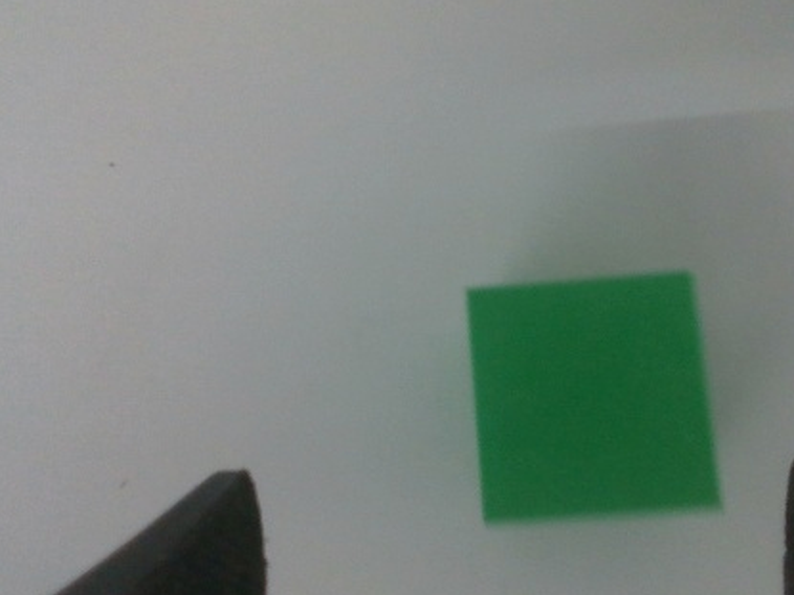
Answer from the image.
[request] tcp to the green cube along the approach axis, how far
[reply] 63 mm
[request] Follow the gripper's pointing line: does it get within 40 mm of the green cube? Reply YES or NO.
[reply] YES
